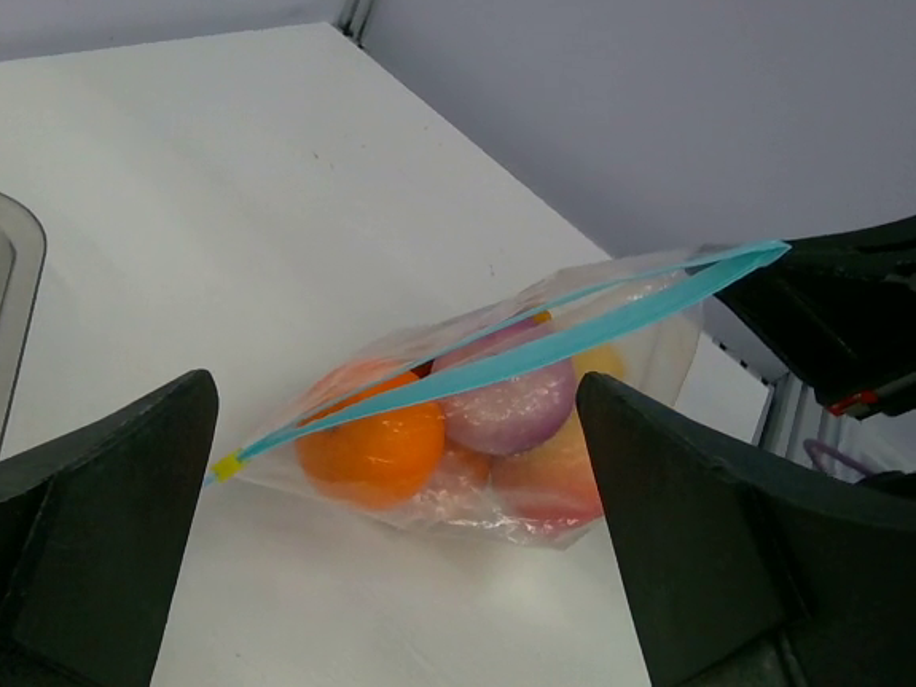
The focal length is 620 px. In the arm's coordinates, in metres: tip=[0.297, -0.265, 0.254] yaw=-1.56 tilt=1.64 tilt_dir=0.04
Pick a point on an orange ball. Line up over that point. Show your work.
Orange ball: at (371, 463)
Where the gripper would land: (221, 664)
Offset right in the image ~ 0.038 m
Offset up in the image ~ 0.063 m
Image right, in the arm's axes = (cos(yaw), sin(yaw)) = (cos(-1.56), sin(-1.56)) = (0.011, -1.000)
Image up, in the arm's axes = (-sin(yaw), cos(yaw)) = (1.000, 0.011)
Move = offset right * image right + offset up * image up = 0.038 * (0.011, -1.000) + 0.063 * (1.000, 0.011) = (0.063, -0.037) m
Target = tip + move = (0.297, -0.265) + (0.063, -0.037) = (0.360, -0.302) m
Distance to move = sqrt(0.063**2 + (-0.037)**2) = 0.073 m
Lined up already (within 0.02 m)? 0.073 >= 0.02, so no
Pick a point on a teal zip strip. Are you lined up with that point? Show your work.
Teal zip strip: at (730, 265)
Where the gripper would land: (221, 664)
Offset right in the image ~ 0.150 m
Offset up in the image ~ 0.109 m
Image right, in the arm's axes = (cos(yaw), sin(yaw)) = (cos(-1.56), sin(-1.56)) = (0.011, -1.000)
Image up, in the arm's axes = (-sin(yaw), cos(yaw)) = (1.000, 0.011)
Move = offset right * image right + offset up * image up = 0.150 * (0.011, -1.000) + 0.109 * (1.000, 0.011) = (0.111, -0.149) m
Target = tip + move = (0.297, -0.265) + (0.111, -0.149) = (0.408, -0.414) m
Distance to move = sqrt(0.111**2 + (-0.149)**2) = 0.186 m
Lined up (within 0.02 m)? 0.186 >= 0.02, so no
